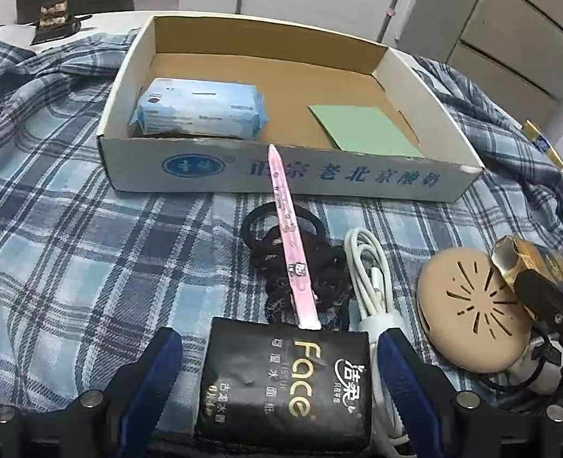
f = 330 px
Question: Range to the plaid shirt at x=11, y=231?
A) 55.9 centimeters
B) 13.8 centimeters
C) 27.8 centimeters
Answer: B

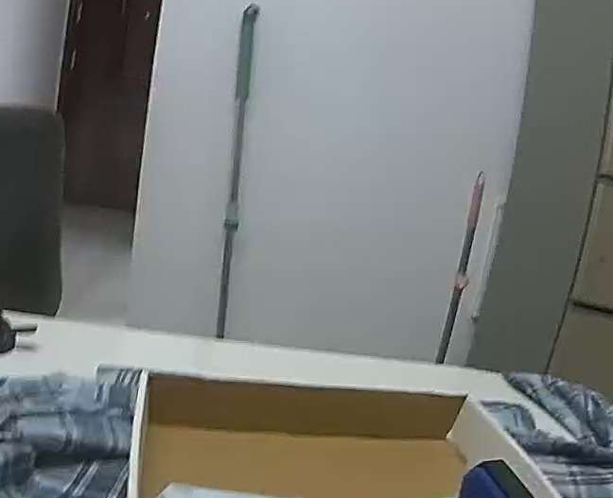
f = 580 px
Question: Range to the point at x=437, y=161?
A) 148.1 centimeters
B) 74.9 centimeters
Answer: A

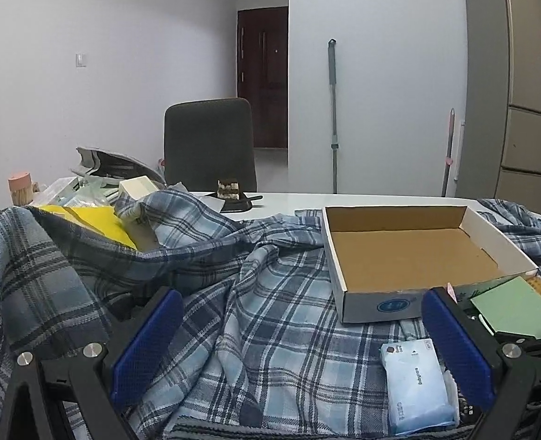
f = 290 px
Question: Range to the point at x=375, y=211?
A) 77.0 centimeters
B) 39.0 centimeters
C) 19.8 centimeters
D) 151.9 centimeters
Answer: B

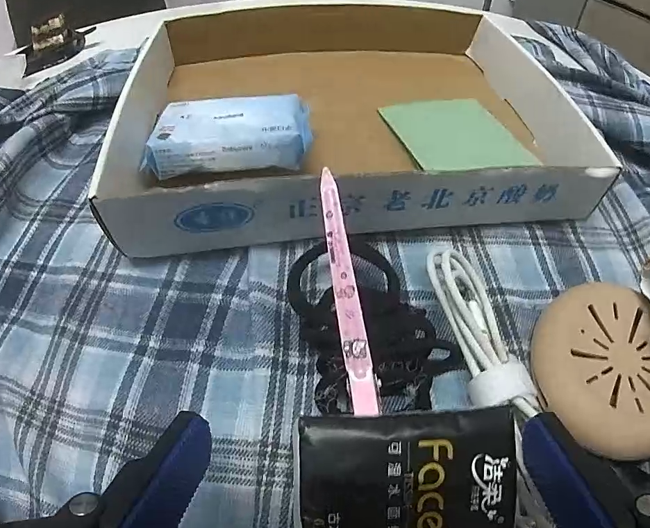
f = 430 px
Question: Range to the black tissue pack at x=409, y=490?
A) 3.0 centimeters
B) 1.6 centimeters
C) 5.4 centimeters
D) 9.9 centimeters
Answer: D

